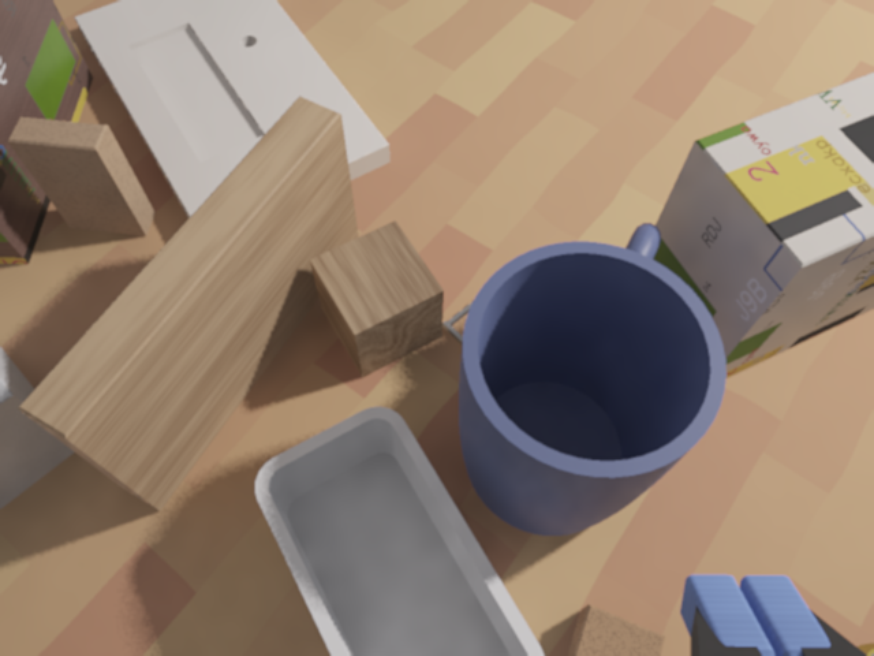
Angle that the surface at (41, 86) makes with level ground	90 degrees
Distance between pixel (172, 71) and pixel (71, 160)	107 mm
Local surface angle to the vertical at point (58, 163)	0 degrees
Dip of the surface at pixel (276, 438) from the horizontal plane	0 degrees
